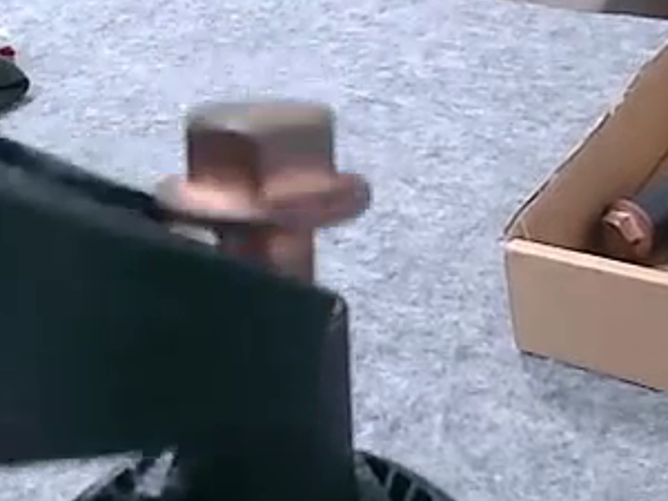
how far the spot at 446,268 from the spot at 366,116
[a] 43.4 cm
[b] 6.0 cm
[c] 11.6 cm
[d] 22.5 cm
c
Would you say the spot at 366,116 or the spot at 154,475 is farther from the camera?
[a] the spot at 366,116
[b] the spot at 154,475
a
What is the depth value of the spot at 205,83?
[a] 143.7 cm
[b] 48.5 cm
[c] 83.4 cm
b
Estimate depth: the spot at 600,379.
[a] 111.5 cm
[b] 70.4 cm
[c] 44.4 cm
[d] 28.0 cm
d
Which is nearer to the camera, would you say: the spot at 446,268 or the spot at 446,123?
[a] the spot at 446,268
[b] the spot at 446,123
a
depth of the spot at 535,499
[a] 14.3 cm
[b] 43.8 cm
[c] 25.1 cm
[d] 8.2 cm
c
